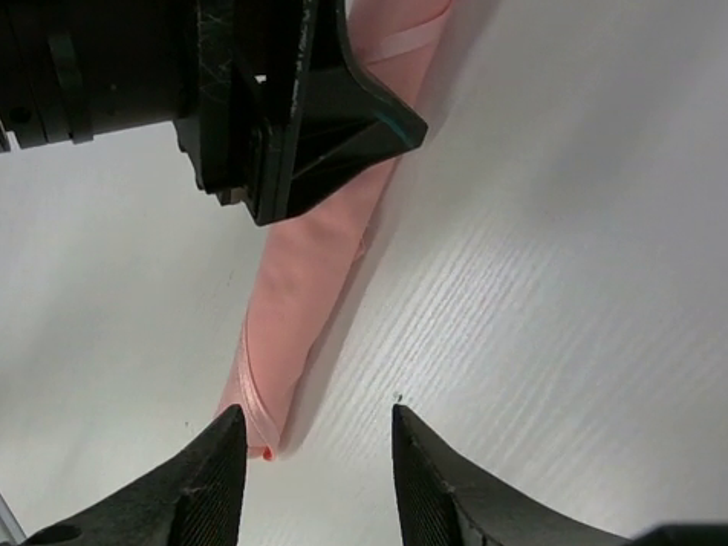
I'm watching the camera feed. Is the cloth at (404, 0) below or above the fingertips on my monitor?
above

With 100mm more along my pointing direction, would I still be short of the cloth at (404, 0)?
yes

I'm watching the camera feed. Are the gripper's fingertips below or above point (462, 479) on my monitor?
above

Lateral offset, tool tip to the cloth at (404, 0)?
3.6cm right

